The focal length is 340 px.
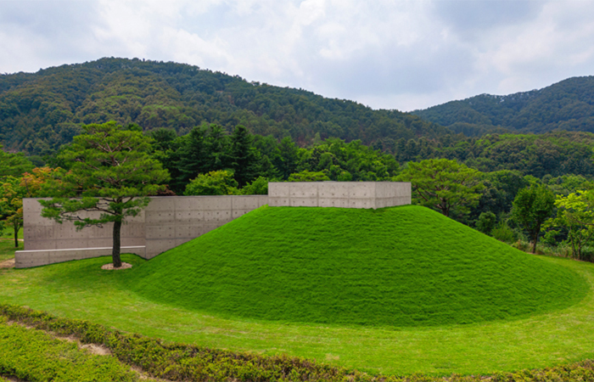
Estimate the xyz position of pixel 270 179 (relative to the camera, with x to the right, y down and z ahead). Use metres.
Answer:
(-3.52, -1.51, 45.38)

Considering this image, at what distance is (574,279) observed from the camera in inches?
716

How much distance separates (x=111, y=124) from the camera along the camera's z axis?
2089 cm

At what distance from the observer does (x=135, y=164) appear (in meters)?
19.5

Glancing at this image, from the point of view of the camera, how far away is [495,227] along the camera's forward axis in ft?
128

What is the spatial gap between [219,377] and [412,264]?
359 inches

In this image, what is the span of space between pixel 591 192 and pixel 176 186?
3584 cm

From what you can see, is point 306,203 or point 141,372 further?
point 306,203

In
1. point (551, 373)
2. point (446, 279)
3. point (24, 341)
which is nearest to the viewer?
point (551, 373)

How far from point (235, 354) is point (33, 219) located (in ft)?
62.6

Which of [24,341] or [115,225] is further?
[115,225]

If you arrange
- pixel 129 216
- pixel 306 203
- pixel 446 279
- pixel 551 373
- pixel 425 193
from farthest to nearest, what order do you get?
pixel 425 193 > pixel 129 216 > pixel 306 203 > pixel 446 279 > pixel 551 373

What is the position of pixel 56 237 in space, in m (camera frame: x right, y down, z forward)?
(-15.25, 2.93, 21.84)

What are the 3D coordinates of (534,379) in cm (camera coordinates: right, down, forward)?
(589, 467, 856)

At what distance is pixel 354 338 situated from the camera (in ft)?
36.0

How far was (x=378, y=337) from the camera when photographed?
1102 cm

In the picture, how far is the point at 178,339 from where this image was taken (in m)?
10.9

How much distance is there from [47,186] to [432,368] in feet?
66.3

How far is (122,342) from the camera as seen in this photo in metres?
10.5

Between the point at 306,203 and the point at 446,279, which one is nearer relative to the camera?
the point at 446,279

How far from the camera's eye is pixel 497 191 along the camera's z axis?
54031 mm

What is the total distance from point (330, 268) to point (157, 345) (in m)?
7.08

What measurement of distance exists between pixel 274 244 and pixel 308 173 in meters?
33.9
